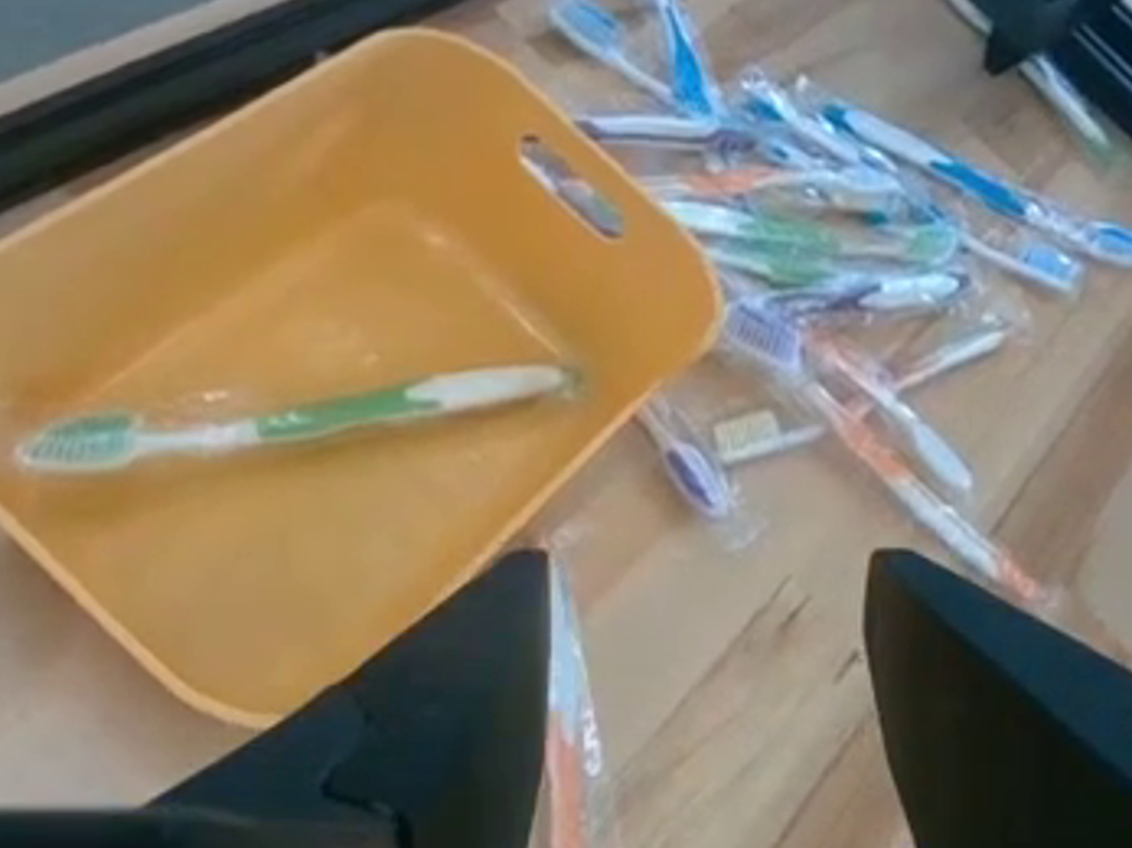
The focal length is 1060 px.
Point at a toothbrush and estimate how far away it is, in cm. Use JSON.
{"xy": [89, 445], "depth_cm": 29.4}
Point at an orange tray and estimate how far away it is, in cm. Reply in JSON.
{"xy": [337, 252], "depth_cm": 38.1}
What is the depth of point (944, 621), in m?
0.087
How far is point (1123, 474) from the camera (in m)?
0.489
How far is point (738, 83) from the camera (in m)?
0.506
